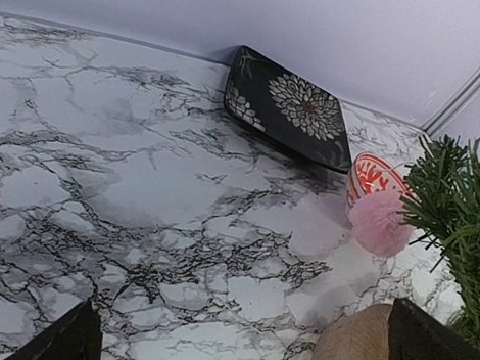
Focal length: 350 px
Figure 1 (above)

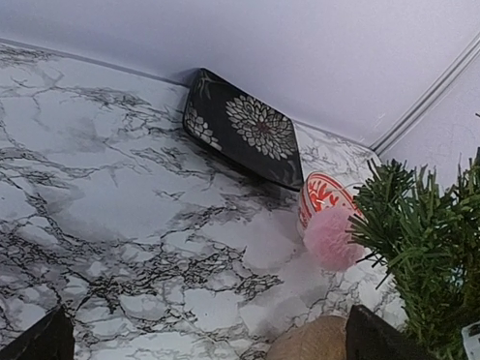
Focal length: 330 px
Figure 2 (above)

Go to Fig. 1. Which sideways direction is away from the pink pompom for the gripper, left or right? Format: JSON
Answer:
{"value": "left"}
